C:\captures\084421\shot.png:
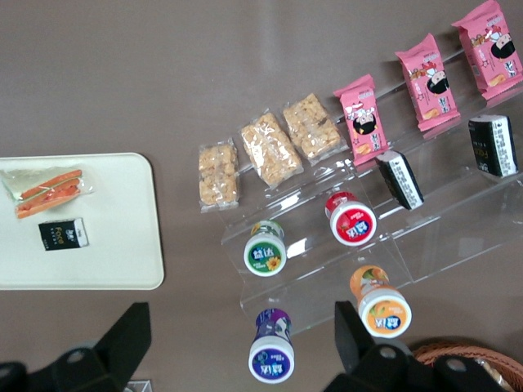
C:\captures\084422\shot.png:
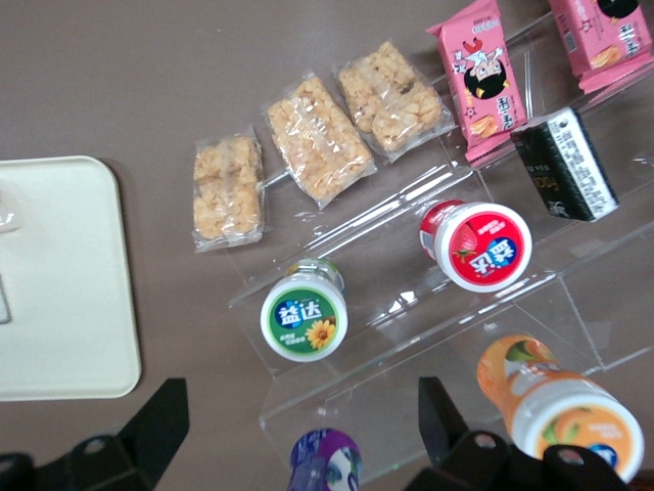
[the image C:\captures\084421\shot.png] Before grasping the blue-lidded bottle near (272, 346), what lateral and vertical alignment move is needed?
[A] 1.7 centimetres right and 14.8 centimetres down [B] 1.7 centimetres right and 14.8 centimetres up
A
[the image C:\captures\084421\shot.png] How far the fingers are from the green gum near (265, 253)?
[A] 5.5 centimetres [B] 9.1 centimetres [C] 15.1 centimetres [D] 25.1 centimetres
D
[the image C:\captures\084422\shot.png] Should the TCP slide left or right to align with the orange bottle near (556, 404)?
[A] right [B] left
A
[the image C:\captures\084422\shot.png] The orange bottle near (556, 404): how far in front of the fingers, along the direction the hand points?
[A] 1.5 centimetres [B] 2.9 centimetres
B
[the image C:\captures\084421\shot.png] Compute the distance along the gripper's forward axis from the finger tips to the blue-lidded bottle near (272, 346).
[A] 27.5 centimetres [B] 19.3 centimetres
B
